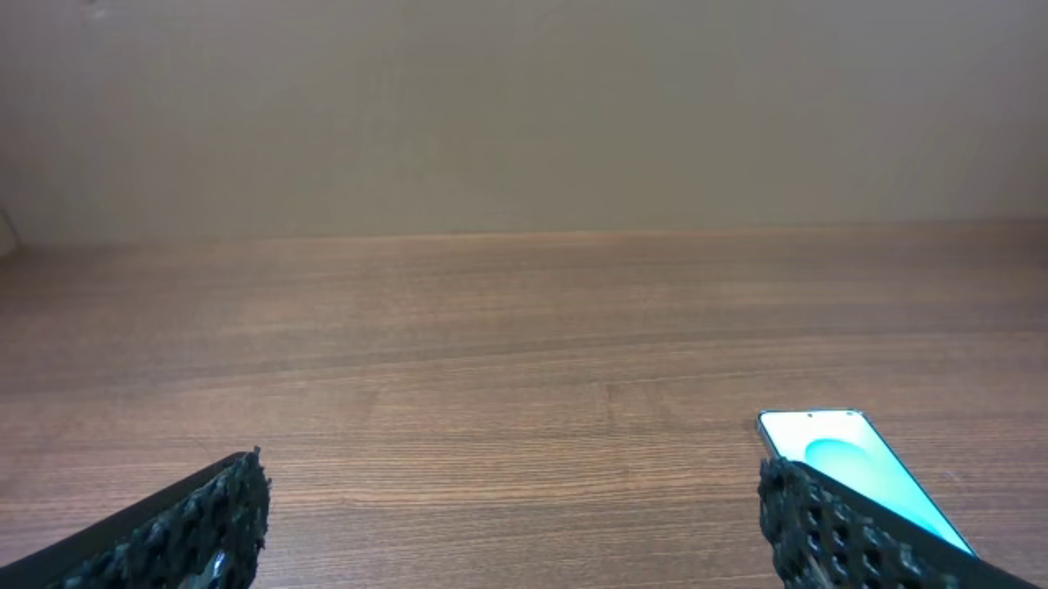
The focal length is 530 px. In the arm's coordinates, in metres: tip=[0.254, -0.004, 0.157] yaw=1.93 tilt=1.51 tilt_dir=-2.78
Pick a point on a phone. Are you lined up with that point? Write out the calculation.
Phone: at (827, 439)
Going straight down, the gripper lands: below the image
Offset right in the image ≈ 0.187 m
Offset up in the image ≈ 0.177 m
Image right, in the arm's axes = (cos(yaw), sin(yaw)) = (cos(1.93), sin(1.93)) = (-0.352, 0.936)
Image up, in the arm's axes = (-sin(yaw), cos(yaw)) = (-0.936, -0.352)
Move = offset right · image right + offset up · image up = 0.187 · (-0.352, 0.936) + 0.177 · (-0.936, -0.352) = (-0.231, 0.113) m
Goal = tip + move = (0.254, -0.004) + (-0.231, 0.113) = (0.023, 0.109) m
Distance to move = √((-0.231)² + 0.113²) = 0.257 m
Lined up (within 0.02 m)? 0.257 ≥ 0.02, so no
